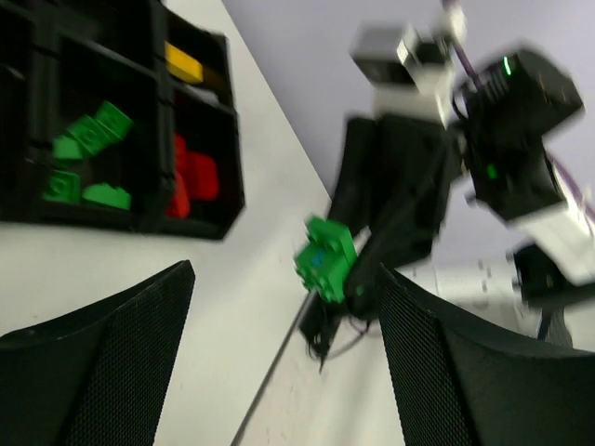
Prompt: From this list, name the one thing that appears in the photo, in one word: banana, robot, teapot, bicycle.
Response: Robot

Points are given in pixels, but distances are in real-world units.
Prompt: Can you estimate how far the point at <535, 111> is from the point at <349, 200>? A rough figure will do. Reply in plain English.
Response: Straight line: 6 in.

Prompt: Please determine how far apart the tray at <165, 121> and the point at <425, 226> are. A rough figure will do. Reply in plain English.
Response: Approximately 12 in.

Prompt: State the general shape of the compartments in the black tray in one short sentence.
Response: The compartments are roughly rectangular.

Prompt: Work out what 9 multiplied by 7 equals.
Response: 9 multiplied by 7 equals 63.

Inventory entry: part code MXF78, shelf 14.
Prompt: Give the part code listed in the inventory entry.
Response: The part code is MXF78.

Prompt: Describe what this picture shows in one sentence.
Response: A black and white robot arm holds a green block above a pale surface, next to a black divided tray with green, red and yellow pieces in it.

